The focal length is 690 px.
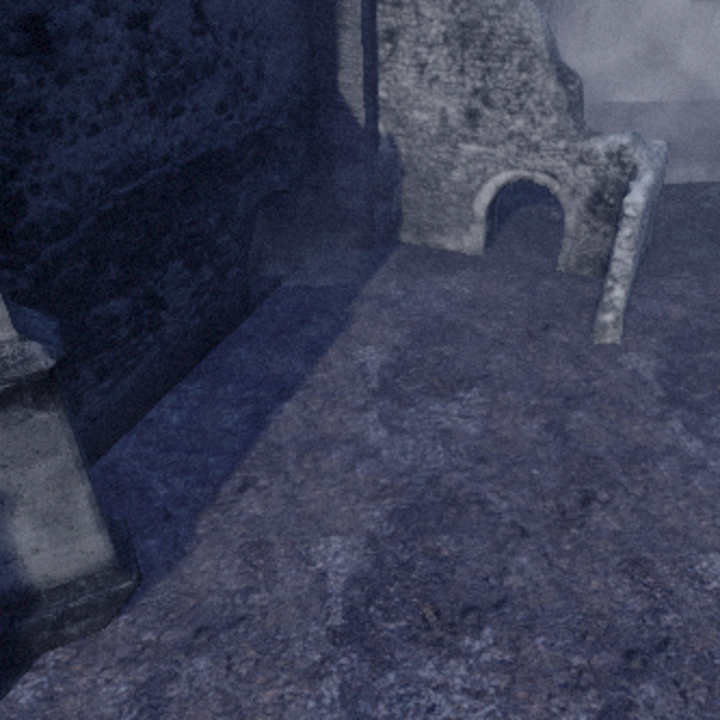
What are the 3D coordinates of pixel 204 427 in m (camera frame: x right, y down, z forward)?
(-1.71, 0.76, 7.73)

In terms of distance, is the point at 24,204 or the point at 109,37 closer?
the point at 24,204

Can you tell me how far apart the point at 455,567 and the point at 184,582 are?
2.32m

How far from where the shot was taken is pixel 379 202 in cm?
1133

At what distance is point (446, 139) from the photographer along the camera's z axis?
10642mm

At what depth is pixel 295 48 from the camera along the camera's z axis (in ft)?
32.0

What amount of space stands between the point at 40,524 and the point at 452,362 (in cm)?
516

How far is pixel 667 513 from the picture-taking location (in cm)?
630

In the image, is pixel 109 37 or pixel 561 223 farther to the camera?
pixel 561 223

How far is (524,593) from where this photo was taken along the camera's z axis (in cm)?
562

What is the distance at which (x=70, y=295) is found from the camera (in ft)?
21.6

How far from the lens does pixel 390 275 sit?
35.5ft

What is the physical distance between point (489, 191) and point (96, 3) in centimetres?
619

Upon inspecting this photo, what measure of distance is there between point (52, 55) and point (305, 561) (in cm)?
478

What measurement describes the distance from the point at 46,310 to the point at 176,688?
3.47 meters

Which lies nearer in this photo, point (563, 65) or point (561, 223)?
point (563, 65)

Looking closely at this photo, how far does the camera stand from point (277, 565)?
600 centimetres

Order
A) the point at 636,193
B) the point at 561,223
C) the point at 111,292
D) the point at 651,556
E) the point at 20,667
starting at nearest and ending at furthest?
the point at 20,667 < the point at 651,556 < the point at 111,292 < the point at 636,193 < the point at 561,223

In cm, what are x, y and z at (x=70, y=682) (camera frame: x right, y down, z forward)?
(-215, 241, 515)

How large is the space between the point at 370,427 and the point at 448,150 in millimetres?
5178

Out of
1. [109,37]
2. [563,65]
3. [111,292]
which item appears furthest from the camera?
[563,65]

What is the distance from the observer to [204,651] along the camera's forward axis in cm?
531

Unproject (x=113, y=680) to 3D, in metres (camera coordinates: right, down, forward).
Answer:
(-1.83, 2.40, 5.14)
